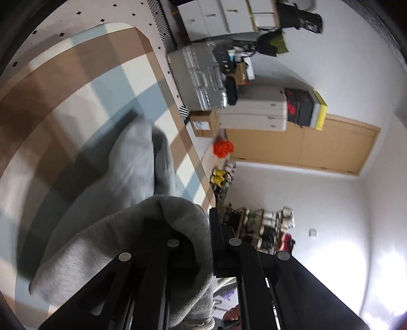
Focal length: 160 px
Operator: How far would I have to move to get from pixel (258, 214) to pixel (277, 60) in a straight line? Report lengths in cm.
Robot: around 145.7 cm
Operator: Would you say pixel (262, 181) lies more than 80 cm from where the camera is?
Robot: yes
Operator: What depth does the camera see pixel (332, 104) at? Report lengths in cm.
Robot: around 107.4 cm
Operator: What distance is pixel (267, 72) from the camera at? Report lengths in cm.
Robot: around 115.6 cm
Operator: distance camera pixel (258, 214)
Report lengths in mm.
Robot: around 1425 mm
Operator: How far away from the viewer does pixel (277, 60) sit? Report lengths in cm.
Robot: around 100.6 cm
